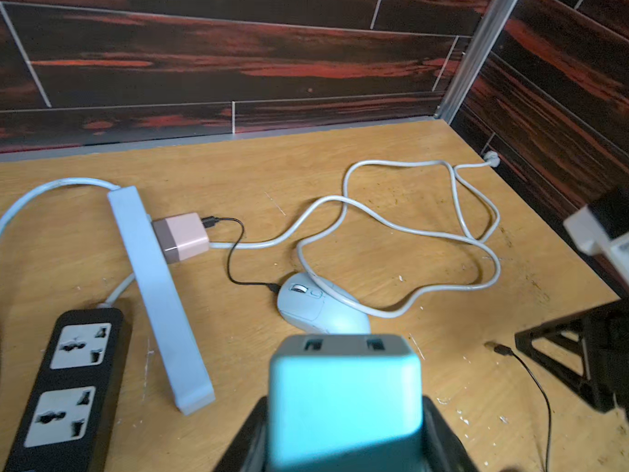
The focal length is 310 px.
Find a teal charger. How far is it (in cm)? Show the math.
Pixel: (344, 420)
Edges: (267, 420), (422, 420)
Span in pixels = 422 - 267 = 155 px
Physical span: about 3.6 cm
Depth = focal length * physical span / span in pixels = 310 * 3.6 / 155 = 7.2 cm
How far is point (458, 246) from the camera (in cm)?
47.5
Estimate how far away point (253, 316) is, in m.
0.332
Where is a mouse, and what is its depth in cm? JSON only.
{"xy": [307, 307], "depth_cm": 32.0}
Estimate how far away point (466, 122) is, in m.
0.701
